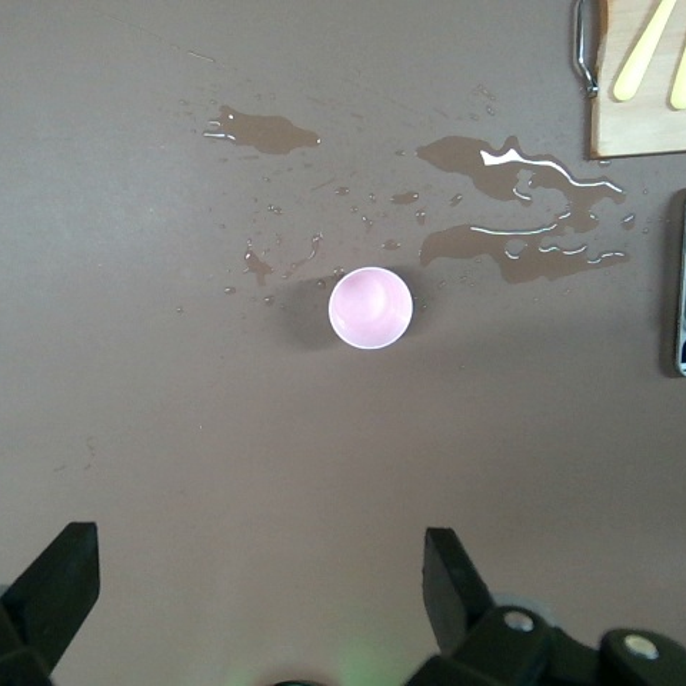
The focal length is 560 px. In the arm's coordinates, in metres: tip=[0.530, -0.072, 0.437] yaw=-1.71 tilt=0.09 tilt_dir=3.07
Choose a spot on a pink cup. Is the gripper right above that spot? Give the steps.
Pink cup: at (370, 306)
Spot straight below the gripper: (285, 335)
Error right in the picture ≈ 0.091 m
Error up in the picture ≈ 0.031 m
Picture right, in the arm's axes = (cos(yaw), sin(yaw)) = (cos(-1.71), sin(-1.71)) = (-0.139, -0.990)
Picture up, in the arm's axes = (-sin(yaw), cos(yaw)) = (0.990, -0.139)
Move = error right × picture right + error up × picture up = 0.091 × (-0.139, -0.990) + 0.031 × (0.990, -0.139) = (0.018, -0.094) m
Goal = tip + move = (0.530, -0.072) + (0.018, -0.094) = (0.548, -0.166) m
Length of the move = √(0.018² + (-0.094)²) = 0.096 m
Lined up (within 0.02 m)? 0.096 ≥ 0.02, so no
